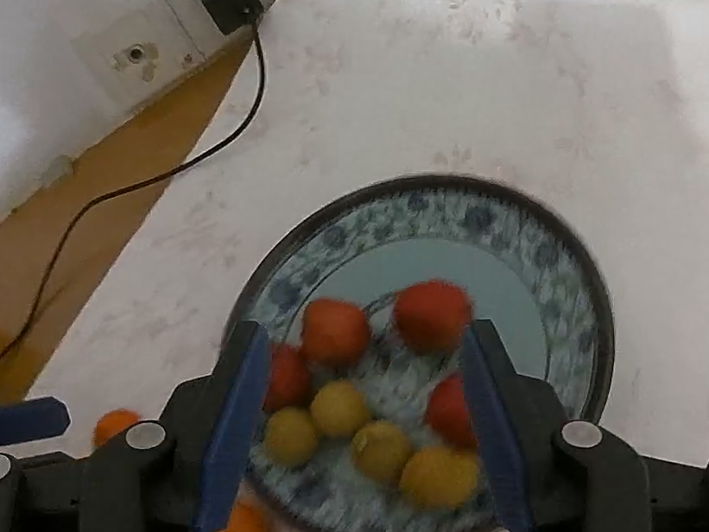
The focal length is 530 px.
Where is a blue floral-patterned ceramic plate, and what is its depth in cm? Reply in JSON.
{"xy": [527, 274], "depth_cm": 22.6}
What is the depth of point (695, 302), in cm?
19.2
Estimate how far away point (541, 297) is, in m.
0.217
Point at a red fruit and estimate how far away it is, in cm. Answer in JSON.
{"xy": [431, 313], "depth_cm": 20.5}
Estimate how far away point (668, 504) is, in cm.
6.3
